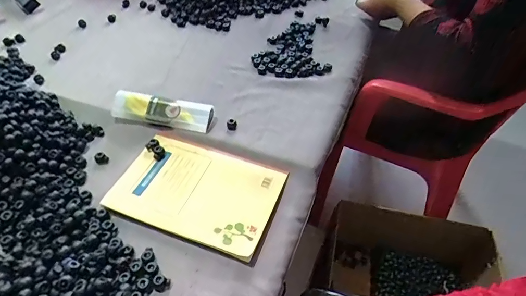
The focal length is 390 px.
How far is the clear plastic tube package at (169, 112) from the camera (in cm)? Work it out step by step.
Edges: (112, 104), (212, 120)
Real size ≈ 15.2 cm
Apparent size = sqrt((212 - 112)^2 + (120 - 104)^2) = 101 px
Depth = focal length * real size / apparent size = 390 * 15.2 / 101 = 58.7 cm
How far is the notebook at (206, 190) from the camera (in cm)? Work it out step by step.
Edges: (129, 166), (269, 221)
Real size ≈ 19.7 cm
Apparent size = sqrt((269 - 129)^2 + (221 - 166)^2) = 150 px
Depth = focal length * real size / apparent size = 390 * 19.7 / 150 = 51.2 cm
